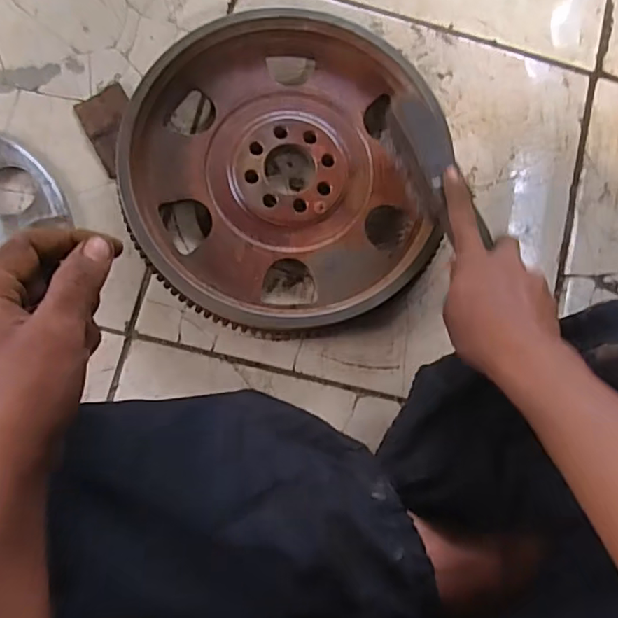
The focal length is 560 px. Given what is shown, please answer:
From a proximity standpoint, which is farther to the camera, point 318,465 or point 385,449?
point 385,449

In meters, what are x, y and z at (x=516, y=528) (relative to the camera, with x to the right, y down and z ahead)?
(0.151, 0.159, 0.407)

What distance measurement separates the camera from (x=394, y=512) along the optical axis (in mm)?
429

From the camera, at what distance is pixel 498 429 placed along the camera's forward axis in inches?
16.71

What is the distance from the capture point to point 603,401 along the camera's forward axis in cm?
35.6

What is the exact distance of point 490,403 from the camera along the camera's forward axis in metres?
0.440

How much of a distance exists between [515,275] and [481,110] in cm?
25.1

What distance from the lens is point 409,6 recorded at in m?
0.602

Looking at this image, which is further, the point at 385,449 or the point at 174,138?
the point at 174,138

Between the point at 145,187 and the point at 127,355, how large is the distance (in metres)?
0.159

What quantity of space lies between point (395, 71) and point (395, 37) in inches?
3.16

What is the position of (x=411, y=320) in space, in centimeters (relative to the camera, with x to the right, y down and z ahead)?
(10.3, 1.2, 56.1)

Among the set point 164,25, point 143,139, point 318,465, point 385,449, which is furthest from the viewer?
point 164,25

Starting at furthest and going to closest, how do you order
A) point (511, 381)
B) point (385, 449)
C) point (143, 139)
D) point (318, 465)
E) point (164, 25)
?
point (164, 25) > point (143, 139) > point (385, 449) > point (318, 465) > point (511, 381)

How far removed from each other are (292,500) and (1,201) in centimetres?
39.3

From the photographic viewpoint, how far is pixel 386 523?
1.375 feet

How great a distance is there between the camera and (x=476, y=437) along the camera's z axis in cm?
43.2

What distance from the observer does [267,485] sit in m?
0.391

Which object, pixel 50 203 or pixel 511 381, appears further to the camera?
pixel 50 203

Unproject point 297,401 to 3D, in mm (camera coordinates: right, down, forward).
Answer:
(-11, 89, 543)

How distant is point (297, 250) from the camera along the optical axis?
0.541 m

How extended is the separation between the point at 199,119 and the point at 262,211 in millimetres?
123

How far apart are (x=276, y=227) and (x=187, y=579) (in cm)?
32.1
